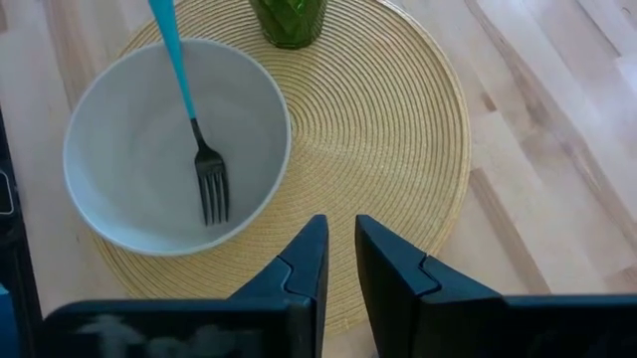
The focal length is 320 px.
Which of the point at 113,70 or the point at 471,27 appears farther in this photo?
the point at 471,27

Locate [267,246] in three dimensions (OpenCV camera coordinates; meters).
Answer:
(-0.044, 0.061, 0.286)

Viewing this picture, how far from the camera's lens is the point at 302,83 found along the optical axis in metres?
0.320

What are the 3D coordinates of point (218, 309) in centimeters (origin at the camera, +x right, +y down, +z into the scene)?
(-1.1, 1.4, 3.5)

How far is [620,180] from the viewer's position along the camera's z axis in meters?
0.296

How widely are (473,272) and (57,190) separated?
386 mm

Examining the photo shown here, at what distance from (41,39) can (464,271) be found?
0.480 metres

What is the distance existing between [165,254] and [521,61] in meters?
0.372

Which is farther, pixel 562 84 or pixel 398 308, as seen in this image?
pixel 562 84

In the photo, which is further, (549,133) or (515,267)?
(549,133)

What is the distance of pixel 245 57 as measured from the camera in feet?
0.835

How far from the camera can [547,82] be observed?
31.9cm

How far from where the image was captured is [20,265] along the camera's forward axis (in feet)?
0.938

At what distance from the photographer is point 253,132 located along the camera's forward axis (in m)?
0.306

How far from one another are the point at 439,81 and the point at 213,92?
0.218m

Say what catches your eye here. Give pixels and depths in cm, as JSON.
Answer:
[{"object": "blue-handled fork", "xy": [204, 170], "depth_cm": 29.3}]

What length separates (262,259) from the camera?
0.930 feet

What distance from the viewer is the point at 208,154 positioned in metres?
0.294
